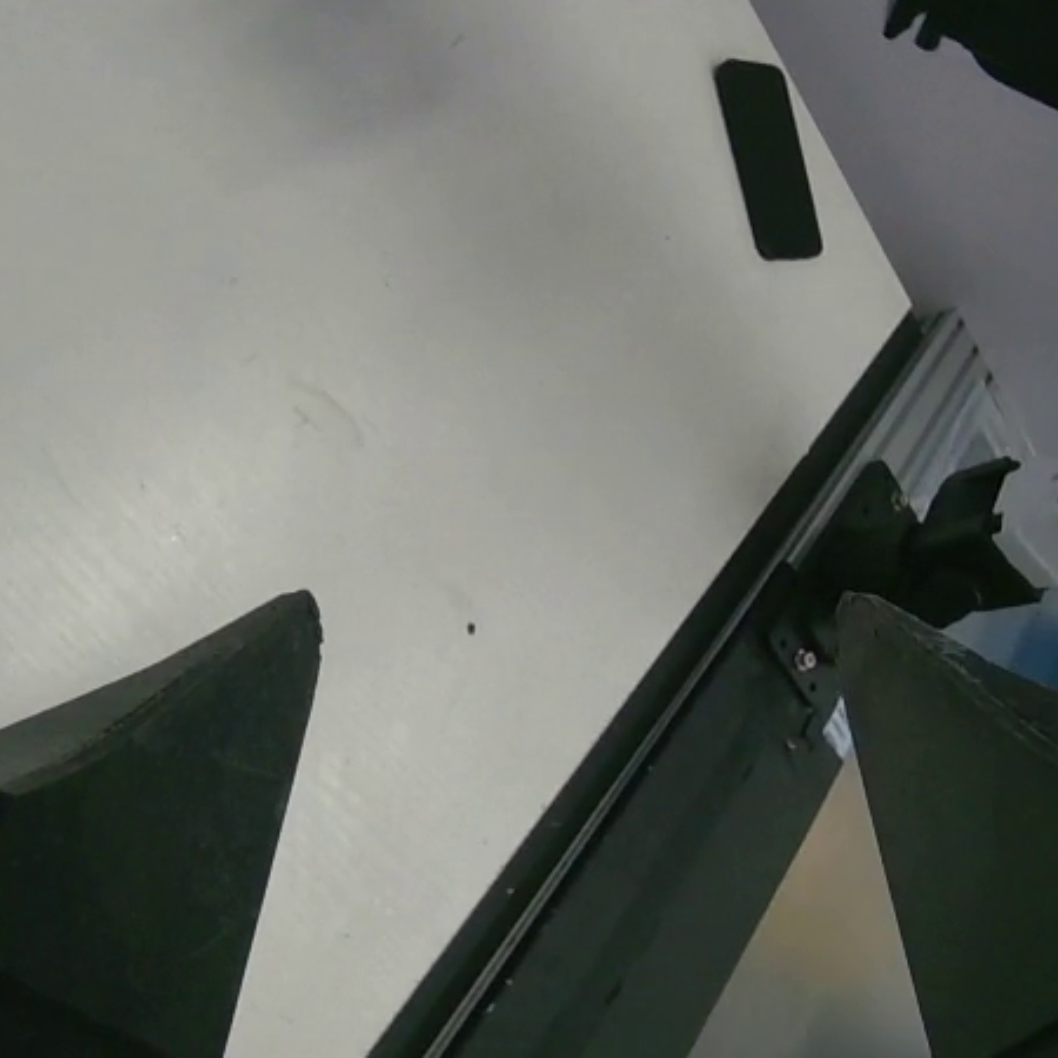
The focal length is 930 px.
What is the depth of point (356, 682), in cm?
42.6
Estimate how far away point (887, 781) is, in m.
0.125
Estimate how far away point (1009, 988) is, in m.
0.089
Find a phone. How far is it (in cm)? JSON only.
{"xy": [769, 158], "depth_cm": 67.1}
